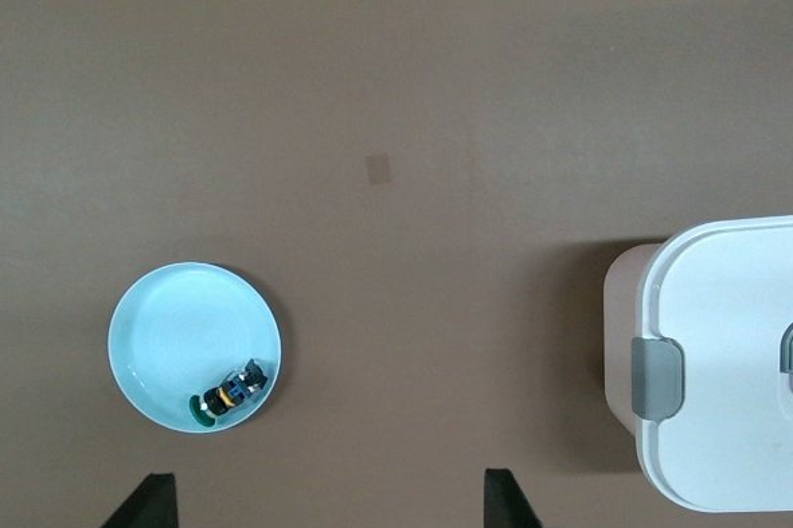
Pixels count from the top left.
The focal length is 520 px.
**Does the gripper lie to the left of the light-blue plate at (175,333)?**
no

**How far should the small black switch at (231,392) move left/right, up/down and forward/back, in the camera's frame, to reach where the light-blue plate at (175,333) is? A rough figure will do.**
0.07 metres left, 0.06 metres up, 0.03 metres forward

